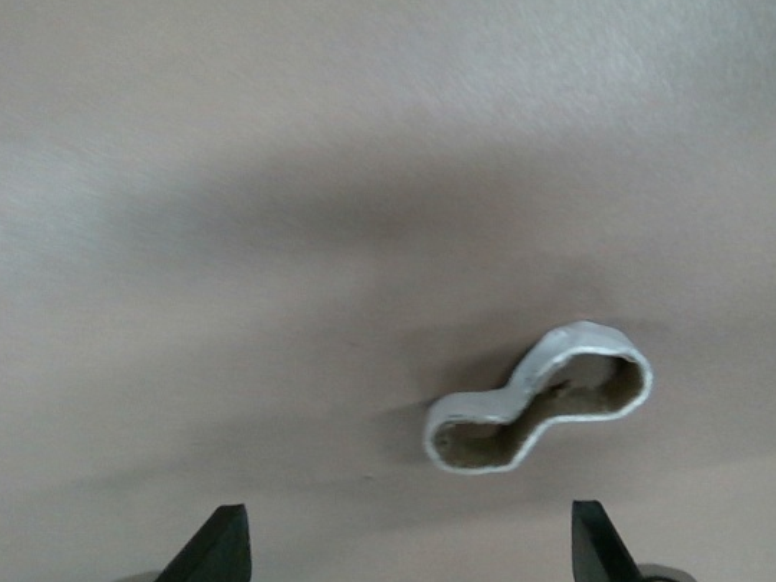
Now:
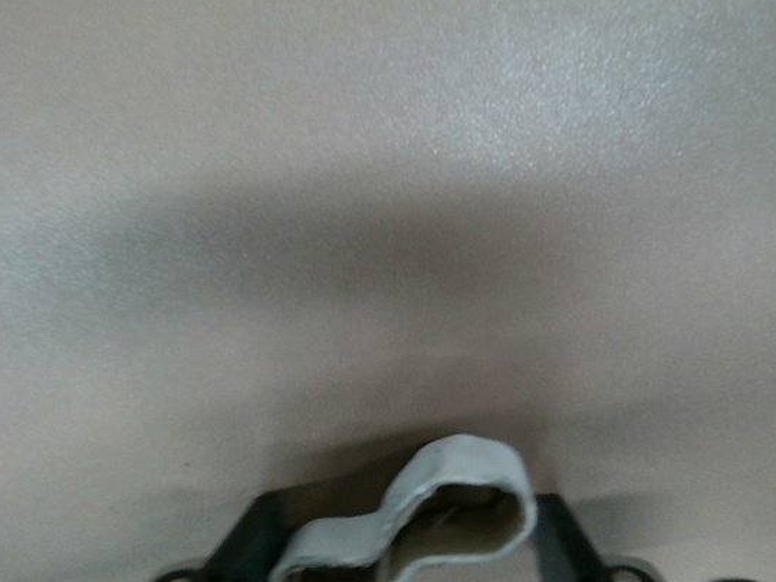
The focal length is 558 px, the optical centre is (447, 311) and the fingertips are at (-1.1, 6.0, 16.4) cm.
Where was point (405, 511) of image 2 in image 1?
[543, 377]
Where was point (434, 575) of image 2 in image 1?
[561, 433]
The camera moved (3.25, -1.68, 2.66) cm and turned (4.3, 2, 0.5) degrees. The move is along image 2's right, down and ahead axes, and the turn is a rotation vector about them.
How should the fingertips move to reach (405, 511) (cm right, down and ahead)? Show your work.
In image 1: (543, 377)
Lens distortion: small
With the camera's turn undone = (543, 377) rotated by (-4.3, -2, -0.5) degrees = (525, 419)
Shift in x = 525 − 405 = 120 px
Pixels from centre = 525 − 447 = 78 px
Depth = (focal length × move right − pixels from centre × move ahead) ÷ shift = (558 × 3.25 − 78 × 2.66) ÷ 120 = (1813.5 − 207.48) ÷ 120 = 1606.02 ÷ 120 = 13.4 cm
Right of the camera = (x − centre x) × depth ÷ focal length = (405 − 447) × 13.4 ÷ 558 = -1.0 cm
Down from the camera = (y − centre y) × depth ÷ focal length = (511 − 311) × 13.4 ÷ 558 = 4.8 cm
From the fingertips = (right, down, depth) − fingertips = (-1.0, 4.8, 13.4) − (-1.1, 6.0, 16.4) = (0.1, -1.2, -3.0) cm
Between the fingers? maybe
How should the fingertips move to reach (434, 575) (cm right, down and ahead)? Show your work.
In image 1: (561, 433)
Lens distortion: small
With the camera's turn undone = (561, 433) rotated by (-4.3, -2, -0.5) degrees = (544, 476)
Shift in x = 544 − 434 = 110 px
Pixels from centre = 544 − 447 = 97 px
Depth = (focal length × move right − pixels from centre × move ahead) ÷ shift = (558 × 3.25 − 97 × 2.66) ÷ 110 = (1813.5 − 258.02) ÷ 110 = 1555.48 ÷ 110 = 14.1 cm
Right of the camera = (x − centre x) × depth ÷ focal length = (434 − 447) × 14.1 ÷ 558 = -0.3 cm
Down from the camera = (y − centre y) × depth ÷ focal length = (575 − 311) × 14.1 ÷ 558 = 6.7 cm
From the fingertips = (right, down, depth) − fingertips = (-0.3, 6.7, 14.1) − (-1.1, 6.0, 16.4) = (0.8, 0.7, -2.3) cm
Between the fingers? yes
